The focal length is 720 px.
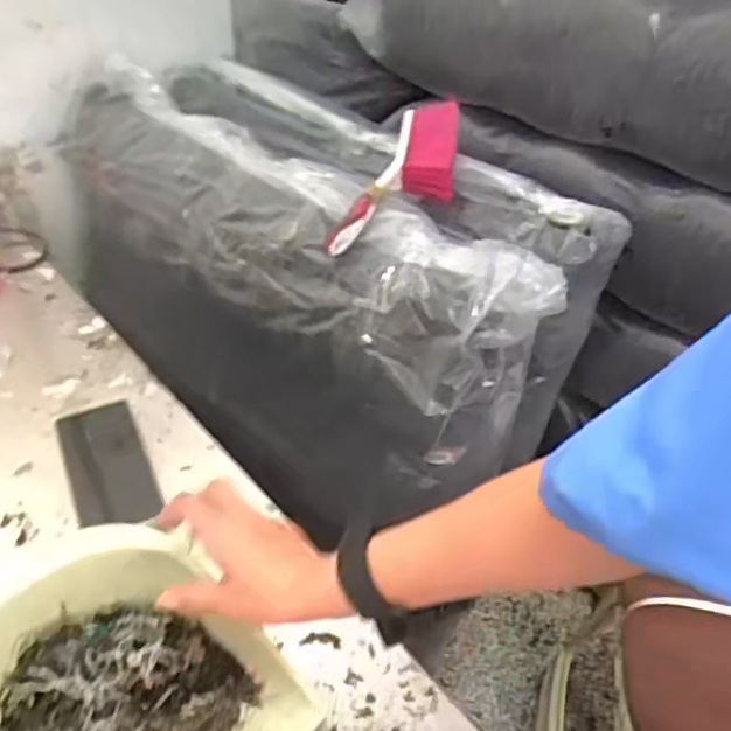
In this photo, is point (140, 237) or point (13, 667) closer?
point (13, 667)

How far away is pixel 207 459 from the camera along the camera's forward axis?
2.407 ft

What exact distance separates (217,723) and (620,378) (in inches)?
33.37

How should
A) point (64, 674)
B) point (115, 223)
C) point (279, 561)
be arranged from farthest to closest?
point (115, 223) → point (64, 674) → point (279, 561)

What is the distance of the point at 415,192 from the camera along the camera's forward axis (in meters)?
0.893

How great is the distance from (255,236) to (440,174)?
242 mm

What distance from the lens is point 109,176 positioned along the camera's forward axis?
1000 mm

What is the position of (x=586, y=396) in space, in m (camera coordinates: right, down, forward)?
(0.370, 0.052, 1.207)

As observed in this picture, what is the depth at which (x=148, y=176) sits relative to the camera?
96.8 cm

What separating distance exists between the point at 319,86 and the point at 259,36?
0.124 metres

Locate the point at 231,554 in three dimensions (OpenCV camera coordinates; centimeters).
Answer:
(-8.6, 12.2, 46.5)

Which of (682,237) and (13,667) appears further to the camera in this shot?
(682,237)

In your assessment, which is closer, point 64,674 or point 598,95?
point 64,674

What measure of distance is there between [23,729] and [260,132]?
2.772ft

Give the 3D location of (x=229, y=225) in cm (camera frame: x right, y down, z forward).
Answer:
(-16.4, -16.8, 86.9)

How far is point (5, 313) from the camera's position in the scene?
900mm

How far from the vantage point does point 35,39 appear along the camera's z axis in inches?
43.34

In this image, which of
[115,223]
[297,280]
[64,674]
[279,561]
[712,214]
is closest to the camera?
[279,561]

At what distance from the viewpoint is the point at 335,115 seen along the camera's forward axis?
1.045 meters

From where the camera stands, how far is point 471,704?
4.133 feet

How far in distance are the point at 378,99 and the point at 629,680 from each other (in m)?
0.922

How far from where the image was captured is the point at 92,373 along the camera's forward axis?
0.835m

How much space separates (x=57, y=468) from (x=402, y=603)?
1.437 feet
